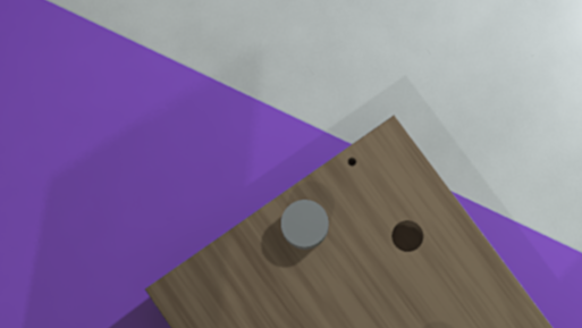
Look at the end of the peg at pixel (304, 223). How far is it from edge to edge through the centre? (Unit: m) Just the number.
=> 0.02
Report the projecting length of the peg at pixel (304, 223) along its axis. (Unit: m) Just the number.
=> 0.01
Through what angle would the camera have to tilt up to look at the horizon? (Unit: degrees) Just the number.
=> 77
